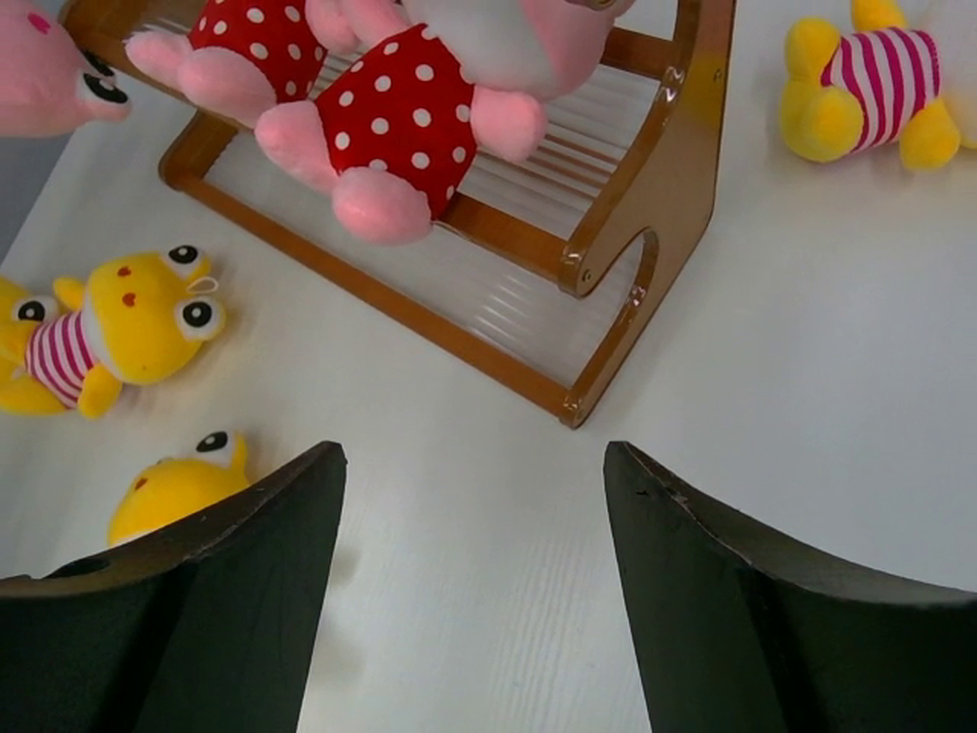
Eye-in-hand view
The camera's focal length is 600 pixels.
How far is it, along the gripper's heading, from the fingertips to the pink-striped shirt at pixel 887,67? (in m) Roughly 0.304 m.
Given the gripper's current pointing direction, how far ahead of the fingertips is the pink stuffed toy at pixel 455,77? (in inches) Roughly 7.8 in ahead of the tips.
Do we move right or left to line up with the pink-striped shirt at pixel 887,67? The answer is right.
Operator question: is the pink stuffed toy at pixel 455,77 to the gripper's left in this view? Yep.
